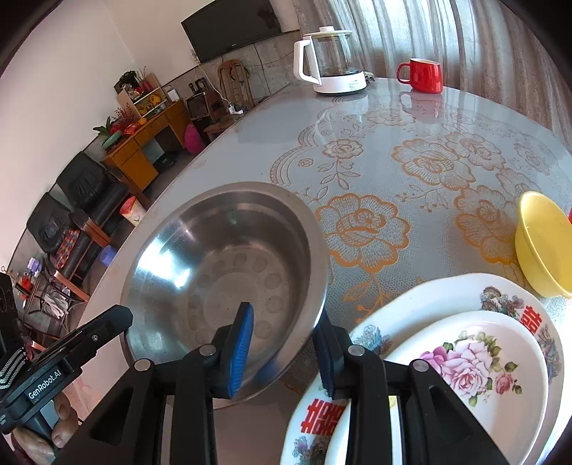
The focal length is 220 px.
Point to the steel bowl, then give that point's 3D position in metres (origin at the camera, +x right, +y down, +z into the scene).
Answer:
(228, 264), at (-0.045, 0.013, 0.188)

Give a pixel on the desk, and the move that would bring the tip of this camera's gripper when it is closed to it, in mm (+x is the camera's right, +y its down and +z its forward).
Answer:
(410, 171), offset (150, -127, 83)

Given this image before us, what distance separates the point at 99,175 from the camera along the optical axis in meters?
1.769

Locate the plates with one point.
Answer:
(464, 361)

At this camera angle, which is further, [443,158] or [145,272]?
[443,158]

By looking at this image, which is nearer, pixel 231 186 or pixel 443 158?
pixel 231 186

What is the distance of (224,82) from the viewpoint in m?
1.681

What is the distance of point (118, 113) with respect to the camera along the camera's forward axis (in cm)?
174.2

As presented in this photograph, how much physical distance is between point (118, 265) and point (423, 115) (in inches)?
23.04

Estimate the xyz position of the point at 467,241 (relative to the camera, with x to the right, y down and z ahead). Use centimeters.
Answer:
(16.9, -0.8, 14.7)

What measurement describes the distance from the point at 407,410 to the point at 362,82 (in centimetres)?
56.7

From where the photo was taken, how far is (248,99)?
5.746 ft

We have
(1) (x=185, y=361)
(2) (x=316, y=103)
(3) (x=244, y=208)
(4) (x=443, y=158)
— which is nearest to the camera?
(1) (x=185, y=361)

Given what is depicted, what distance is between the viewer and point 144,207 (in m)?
2.055

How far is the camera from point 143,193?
89.58 inches

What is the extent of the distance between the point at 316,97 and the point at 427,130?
28.7cm

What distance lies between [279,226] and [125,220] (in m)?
2.667

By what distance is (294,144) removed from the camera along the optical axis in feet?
1.014

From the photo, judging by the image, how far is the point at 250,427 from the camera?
0.392 feet

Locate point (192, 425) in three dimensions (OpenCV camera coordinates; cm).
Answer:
(-2.4, 4.8, 4.2)
